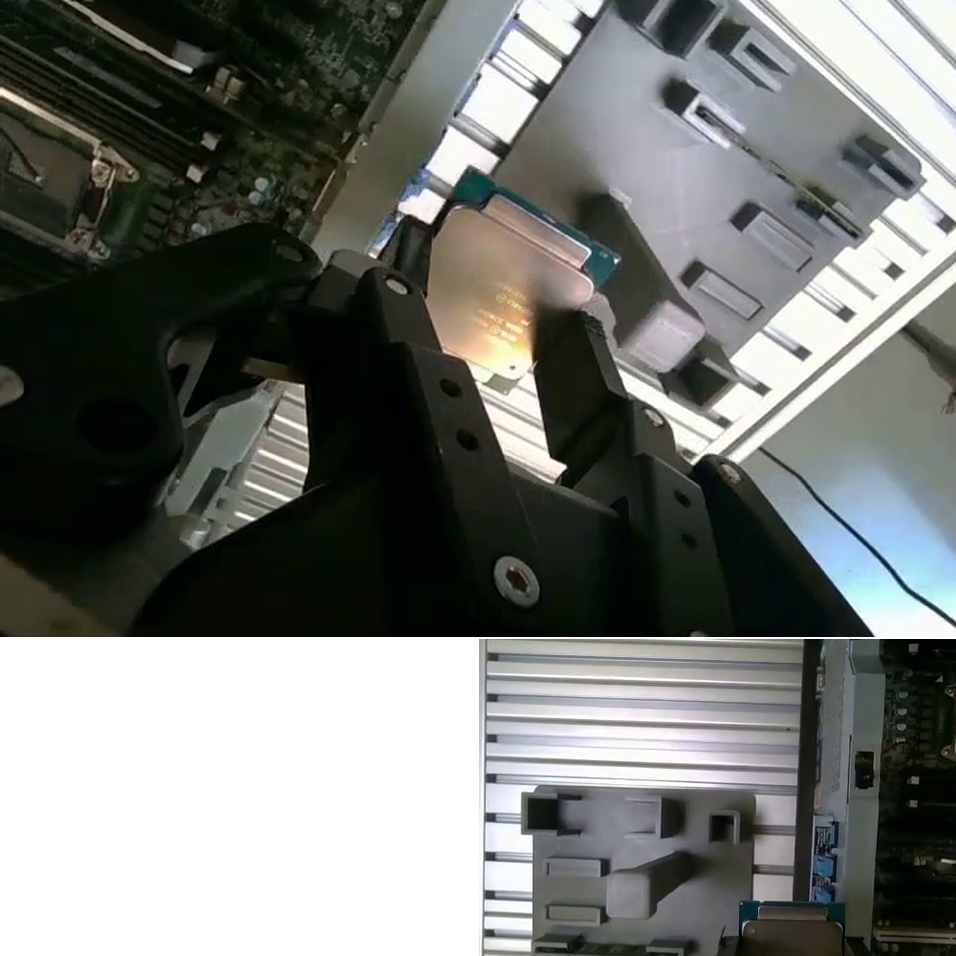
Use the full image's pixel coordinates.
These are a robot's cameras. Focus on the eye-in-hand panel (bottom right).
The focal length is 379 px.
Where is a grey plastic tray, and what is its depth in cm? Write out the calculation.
Pixel: (694, 821)
Endpoints: (533, 890), (751, 890)
Span in the image = 751 − 533 = 218 px
Actual span ≈ 21.7 cm
Depth = focal length × actual span / span in the image = 379 × 21.7 / 218 = 37.7 cm
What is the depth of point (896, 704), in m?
0.34
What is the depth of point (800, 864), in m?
0.36
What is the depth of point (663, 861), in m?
0.30
